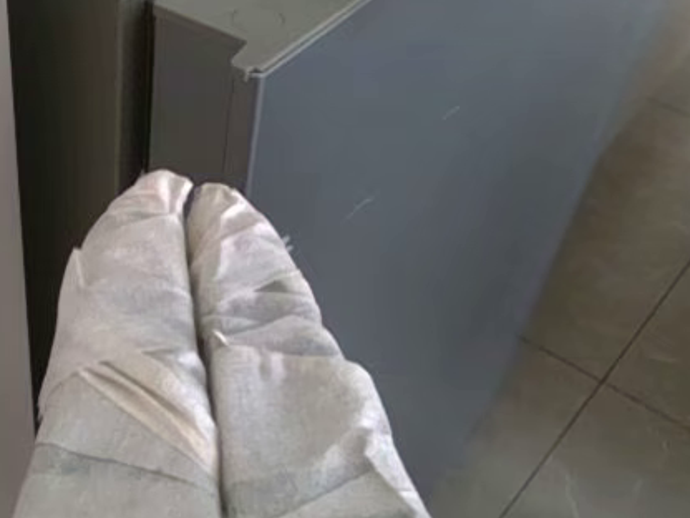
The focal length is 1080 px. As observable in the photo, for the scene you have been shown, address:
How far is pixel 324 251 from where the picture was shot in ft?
1.75

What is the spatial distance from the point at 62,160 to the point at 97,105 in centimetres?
4.0

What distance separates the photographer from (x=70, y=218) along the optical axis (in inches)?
19.09

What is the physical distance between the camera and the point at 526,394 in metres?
1.36

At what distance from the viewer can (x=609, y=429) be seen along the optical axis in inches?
53.00

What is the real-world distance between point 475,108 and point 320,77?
0.676ft

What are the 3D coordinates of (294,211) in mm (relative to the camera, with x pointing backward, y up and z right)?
(-475, 21, -24)

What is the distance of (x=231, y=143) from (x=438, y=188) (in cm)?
24.9

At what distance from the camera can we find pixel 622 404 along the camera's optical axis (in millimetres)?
1373

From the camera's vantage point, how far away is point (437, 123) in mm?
581

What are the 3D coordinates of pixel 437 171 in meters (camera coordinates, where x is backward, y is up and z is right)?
(-0.627, 0.048, 0.046)

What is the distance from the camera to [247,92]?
0.39m

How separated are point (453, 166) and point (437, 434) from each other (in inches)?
18.07

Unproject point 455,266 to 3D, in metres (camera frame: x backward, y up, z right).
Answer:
(-0.767, -0.005, 0.068)

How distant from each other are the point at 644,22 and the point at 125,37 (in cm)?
55.8

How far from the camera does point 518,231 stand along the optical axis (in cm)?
88.4

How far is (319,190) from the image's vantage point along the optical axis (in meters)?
0.49
